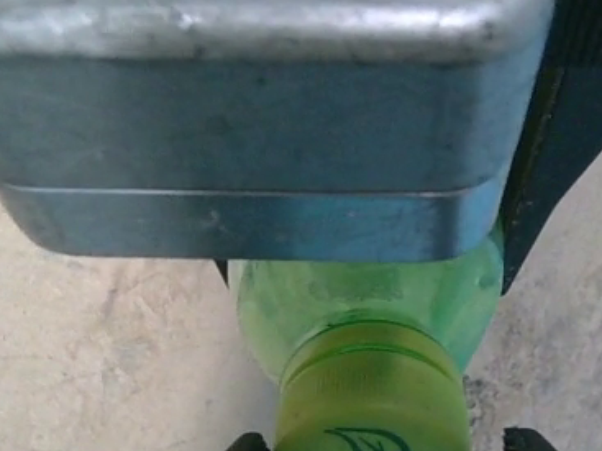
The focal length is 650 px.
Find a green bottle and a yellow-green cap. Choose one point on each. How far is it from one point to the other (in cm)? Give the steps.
Green bottle: at (368, 346), depth ≈ 9.6 cm
Yellow-green cap: at (371, 438), depth ≈ 9.0 cm
Difference across the image ≈ 1.2 cm
Depth difference = 9.6 - 9.0 = 0.6 cm
Total distance = √(difference across the image² + depth difference²) = √(1.2² + 0.6²) = 1.3 cm
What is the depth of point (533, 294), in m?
0.440
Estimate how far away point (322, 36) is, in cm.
3.4
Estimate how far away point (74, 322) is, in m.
0.282
